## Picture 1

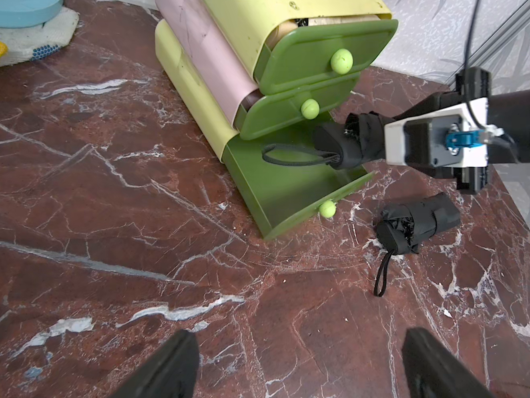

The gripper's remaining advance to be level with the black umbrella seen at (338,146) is 197 millimeters.
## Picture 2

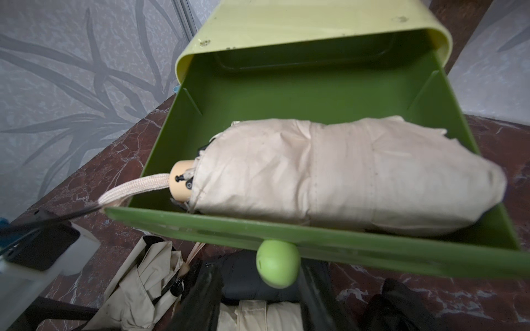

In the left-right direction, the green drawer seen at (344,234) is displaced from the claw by 33 millimeters right.
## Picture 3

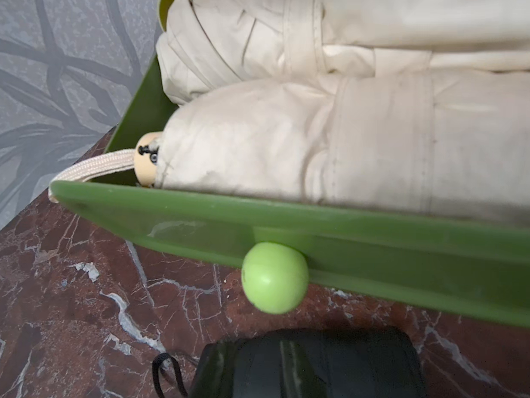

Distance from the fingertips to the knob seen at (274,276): 24 millimeters.
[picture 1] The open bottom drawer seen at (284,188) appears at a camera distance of 404 millimeters.
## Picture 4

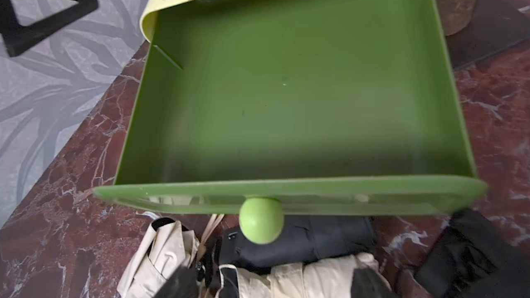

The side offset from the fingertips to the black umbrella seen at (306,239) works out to 29 millimeters right.
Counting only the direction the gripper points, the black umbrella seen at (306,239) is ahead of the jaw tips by 121 millimeters.
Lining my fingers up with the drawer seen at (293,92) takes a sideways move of 14 millimeters right.
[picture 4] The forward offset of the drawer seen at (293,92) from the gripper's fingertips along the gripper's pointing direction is 134 millimeters.
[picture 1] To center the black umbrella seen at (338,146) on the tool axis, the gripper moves 38 millimeters right and 2 millimeters up.
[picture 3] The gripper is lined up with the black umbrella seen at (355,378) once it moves 61 millimeters right and 90 millimeters down.
